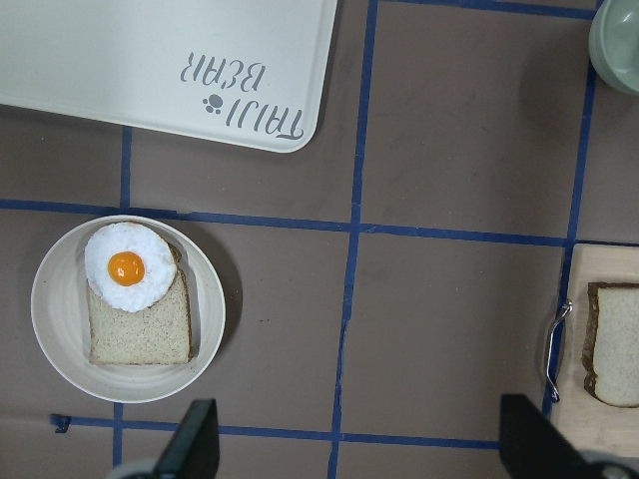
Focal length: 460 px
**Question:** Hey, are your fingertips off to the left of the fried egg?
(A) No
(B) Yes
**Answer:** A

**Question:** Is the plate @ [58, 293] located at a straight-line distance greater than 70 centimetres from the gripper's fingertips?
(A) No
(B) Yes
**Answer:** A

